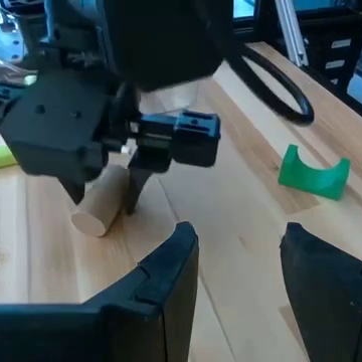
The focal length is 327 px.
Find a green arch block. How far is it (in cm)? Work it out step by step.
Location: (314, 173)
Endpoints: (280, 163), (346, 181)
Size in pixels = √((346 - 280)² + (181 - 163)²) = 68 px
Actual size ≈ 6.1 cm
Distance from the camera = focal length × actual size / size in pixels = 327 × 6.1 / 68 = 29.3 cm
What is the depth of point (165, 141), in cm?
23.5
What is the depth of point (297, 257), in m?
0.088
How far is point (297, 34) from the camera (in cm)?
52.0
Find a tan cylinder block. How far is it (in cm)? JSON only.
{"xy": [101, 209], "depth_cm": 27.1}
